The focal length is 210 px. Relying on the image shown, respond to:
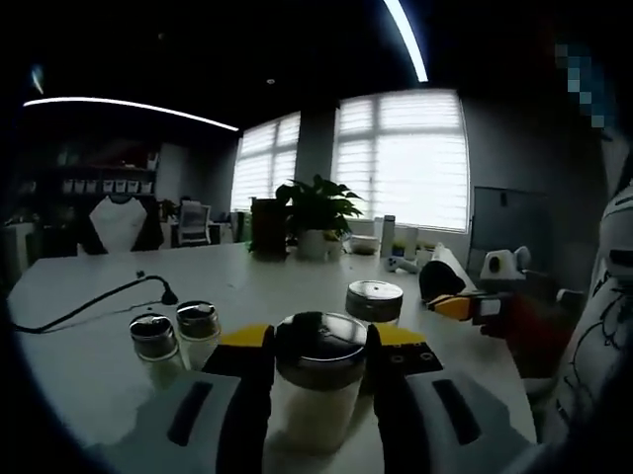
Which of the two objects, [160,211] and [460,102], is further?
[160,211]

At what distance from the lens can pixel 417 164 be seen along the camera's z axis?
7.027 feet

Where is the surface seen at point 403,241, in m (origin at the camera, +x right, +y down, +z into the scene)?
(0.472, 0.045, 1.145)

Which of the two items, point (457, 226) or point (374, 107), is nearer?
point (457, 226)

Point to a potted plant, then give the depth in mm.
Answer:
(311, 211), 883 mm

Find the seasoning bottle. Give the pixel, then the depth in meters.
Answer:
(317,380), 0.077 meters

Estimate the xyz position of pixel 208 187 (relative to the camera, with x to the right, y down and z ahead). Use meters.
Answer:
(-2.861, -1.175, 4.561)

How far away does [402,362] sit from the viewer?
6.1cm

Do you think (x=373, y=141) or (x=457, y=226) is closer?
(x=457, y=226)

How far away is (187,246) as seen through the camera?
2.413m

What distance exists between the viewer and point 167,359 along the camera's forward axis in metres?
0.115

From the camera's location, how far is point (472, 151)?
1.727 meters

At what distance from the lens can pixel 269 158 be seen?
3.481m

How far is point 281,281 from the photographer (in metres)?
0.567

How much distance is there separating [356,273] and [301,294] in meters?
0.298

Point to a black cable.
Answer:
(91, 302)

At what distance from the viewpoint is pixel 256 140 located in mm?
3690

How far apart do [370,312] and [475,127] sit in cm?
261.2

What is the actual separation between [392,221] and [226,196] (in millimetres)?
3978

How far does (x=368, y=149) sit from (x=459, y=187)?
1.234 meters
